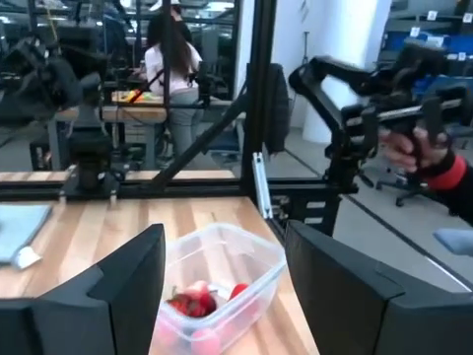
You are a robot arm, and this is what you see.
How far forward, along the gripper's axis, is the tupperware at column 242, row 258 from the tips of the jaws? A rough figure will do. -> about 28 centimetres
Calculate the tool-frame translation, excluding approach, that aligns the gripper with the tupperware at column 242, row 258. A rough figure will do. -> right: 5 centimetres, then down: 19 centimetres
